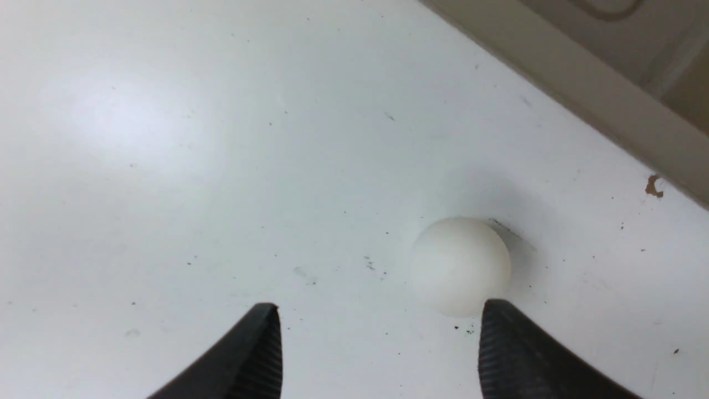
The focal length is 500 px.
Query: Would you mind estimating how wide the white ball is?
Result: 3.9 centimetres
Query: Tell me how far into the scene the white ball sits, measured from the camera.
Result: 19.3 centimetres
